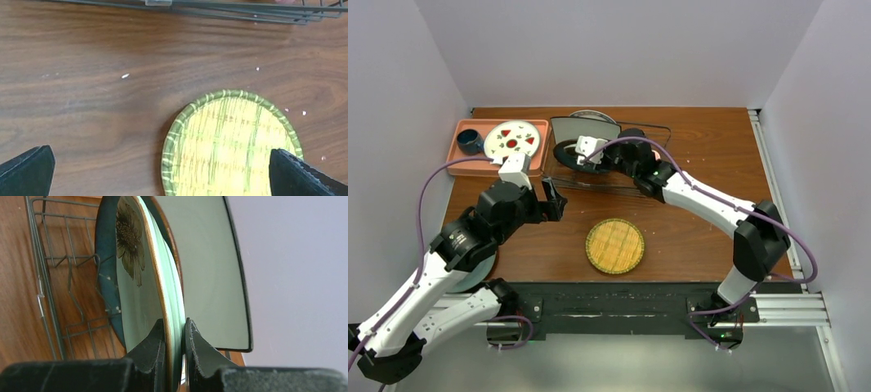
(1) Distance the end effector must still advance to draw level with the rack at pixel (x=154, y=1)?
1: 364 millimeters 2: 212 millimeters
Solution: 2: 212 millimeters
(2) For the rack at pixel (x=154, y=1), what's the left/right correction for the gripper? (Unit: mm)
Solution: left by 14 millimeters
